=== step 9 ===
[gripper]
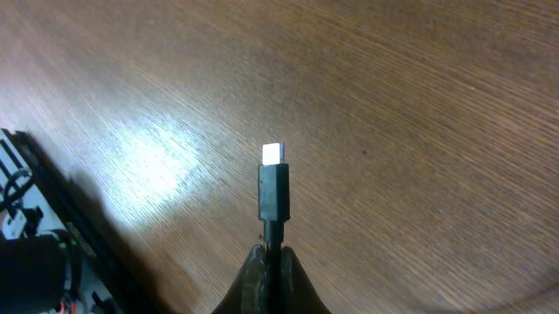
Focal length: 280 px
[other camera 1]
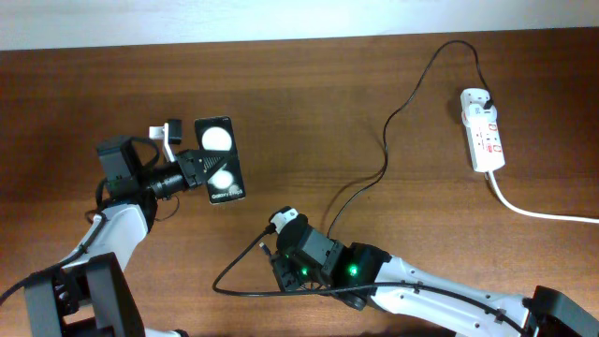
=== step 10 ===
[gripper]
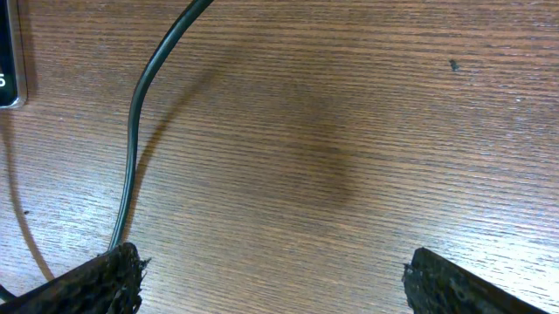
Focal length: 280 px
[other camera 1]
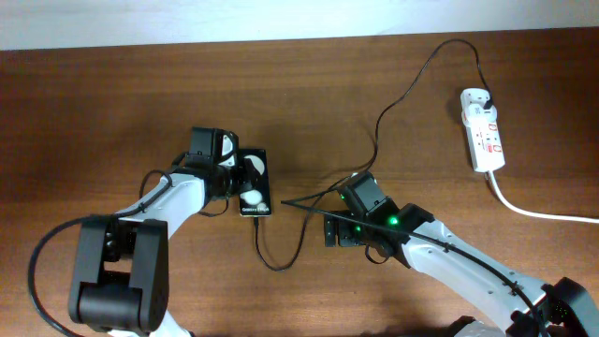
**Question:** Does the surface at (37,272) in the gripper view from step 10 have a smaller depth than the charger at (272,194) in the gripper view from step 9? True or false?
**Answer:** false

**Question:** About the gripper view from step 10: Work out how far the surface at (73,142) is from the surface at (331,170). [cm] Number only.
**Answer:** 14.7

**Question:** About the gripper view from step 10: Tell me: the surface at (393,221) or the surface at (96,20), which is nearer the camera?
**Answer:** surface at (393,221)

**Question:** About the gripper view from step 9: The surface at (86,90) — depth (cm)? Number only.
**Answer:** 30.3

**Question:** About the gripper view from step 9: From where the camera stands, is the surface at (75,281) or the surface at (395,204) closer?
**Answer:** surface at (395,204)

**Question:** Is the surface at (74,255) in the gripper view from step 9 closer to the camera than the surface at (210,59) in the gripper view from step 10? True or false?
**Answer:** false

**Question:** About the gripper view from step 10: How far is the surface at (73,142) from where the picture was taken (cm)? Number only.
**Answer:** 16.2

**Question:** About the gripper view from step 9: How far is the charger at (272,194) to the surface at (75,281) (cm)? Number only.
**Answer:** 22.9

